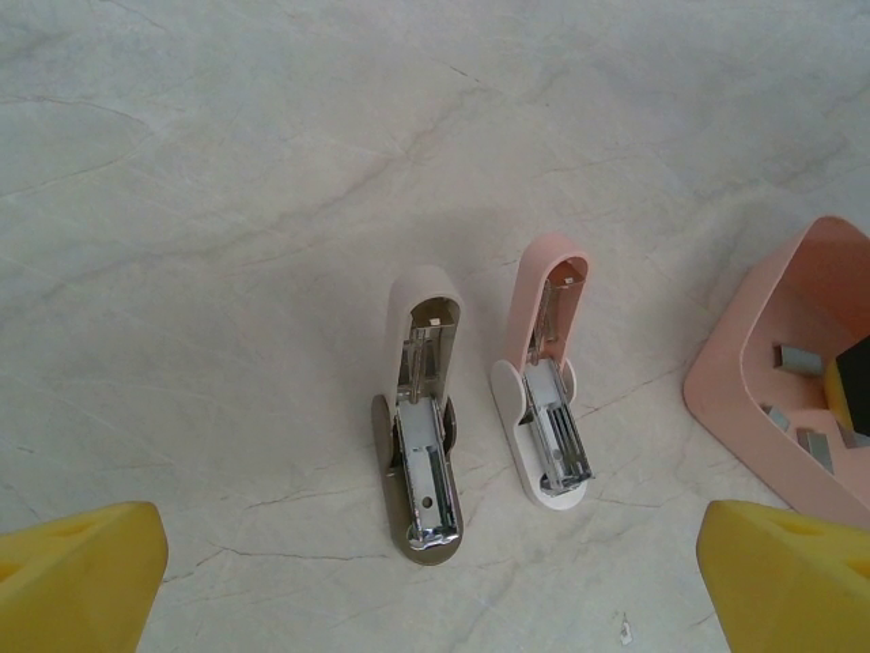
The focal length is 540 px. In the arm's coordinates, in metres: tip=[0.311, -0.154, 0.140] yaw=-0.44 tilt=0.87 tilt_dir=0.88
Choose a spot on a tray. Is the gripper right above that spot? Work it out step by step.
Tray: pixel (721, 367)
Going straight down, the gripper lands at: (340, 536)
Offset right in the image ≈ 0.160 m
Offset up in the image ≈ 0.067 m
Image right, in the arm's axes = (cos(yaw), sin(yaw)) = (cos(-0.44), sin(-0.44)) = (0.905, -0.426)
Image up, in the arm's axes = (-sin(yaw), cos(yaw)) = (0.426, 0.905)
Move = offset right · image right + offset up · image up = 0.160 · (0.905, -0.426) + 0.067 · (0.426, 0.905) = (0.173, -0.008) m
Goal = tip + move = (0.311, -0.154) + (0.173, -0.008) = (0.484, -0.162) m
Length of the move = √(0.173² + (-0.008)²) = 0.173 m
Lined up (within 0.02 m)? 0.173 ≥ 0.02, so no
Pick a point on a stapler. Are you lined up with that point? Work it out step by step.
Stapler: pixel (424, 456)
Going straight down, the gripper lands at: (340, 536)
Offset right in the image ≈ 0.028 m
Offset up in the image ≈ 0.028 m
Image right, in the arm's axes = (cos(yaw), sin(yaw)) = (cos(-0.44), sin(-0.44)) = (0.905, -0.426)
Image up, in the arm's axes = (-sin(yaw), cos(yaw)) = (0.426, 0.905)
Move = offset right · image right + offset up · image up = 0.028 · (0.905, -0.426) + 0.028 · (0.426, 0.905) = (0.037, 0.013) m
Goal = tip + move = (0.311, -0.154) + (0.037, 0.013) = (0.348, -0.141) m
Length of the move = √(0.037² + 0.013²) = 0.039 m
Lined up (within 0.02 m)? 0.039 ≥ 0.02, so no
